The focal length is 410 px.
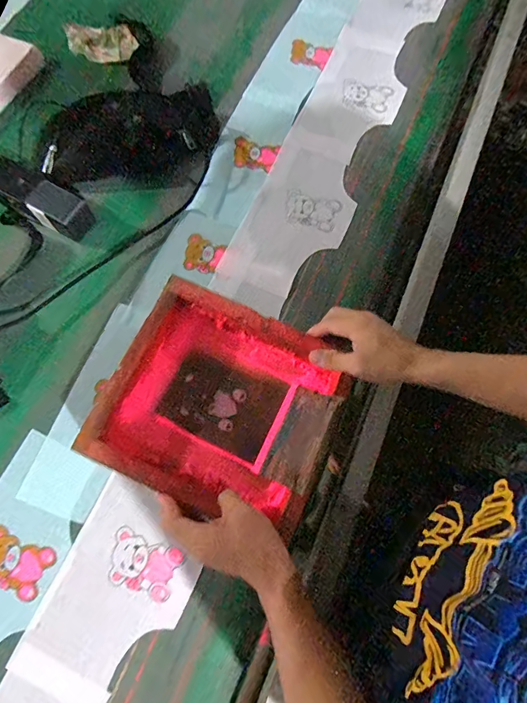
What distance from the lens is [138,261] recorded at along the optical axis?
61.2 cm

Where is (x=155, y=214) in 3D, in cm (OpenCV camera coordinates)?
(-16.7, -21.1, 62.7)

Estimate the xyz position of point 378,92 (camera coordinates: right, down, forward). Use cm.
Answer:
(19.8, -44.8, 70.2)

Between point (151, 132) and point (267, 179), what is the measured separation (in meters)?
0.200

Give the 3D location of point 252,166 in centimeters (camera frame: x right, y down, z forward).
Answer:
(-1.8, -30.5, 66.7)

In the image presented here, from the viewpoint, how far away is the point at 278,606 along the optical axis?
381 millimetres

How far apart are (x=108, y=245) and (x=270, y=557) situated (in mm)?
486

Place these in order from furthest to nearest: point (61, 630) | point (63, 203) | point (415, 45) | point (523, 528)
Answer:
point (415, 45)
point (63, 203)
point (61, 630)
point (523, 528)

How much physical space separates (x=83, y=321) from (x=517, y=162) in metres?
0.797

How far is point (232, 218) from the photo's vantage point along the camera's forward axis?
2.060 ft

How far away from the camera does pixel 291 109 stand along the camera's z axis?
26.98 inches

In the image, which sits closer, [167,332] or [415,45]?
[167,332]

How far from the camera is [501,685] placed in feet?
0.797

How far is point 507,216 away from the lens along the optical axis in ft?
2.511

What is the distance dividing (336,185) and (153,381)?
1.376 ft

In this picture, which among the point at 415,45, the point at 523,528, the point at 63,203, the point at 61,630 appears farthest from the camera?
the point at 415,45

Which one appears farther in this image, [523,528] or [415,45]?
[415,45]

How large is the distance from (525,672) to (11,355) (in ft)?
2.040

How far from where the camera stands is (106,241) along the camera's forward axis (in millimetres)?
616

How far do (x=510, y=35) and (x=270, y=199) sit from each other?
2.002 feet

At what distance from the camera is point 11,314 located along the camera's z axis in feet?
1.886

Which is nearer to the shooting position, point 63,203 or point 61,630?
point 61,630

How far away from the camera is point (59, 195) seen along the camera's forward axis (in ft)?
1.966
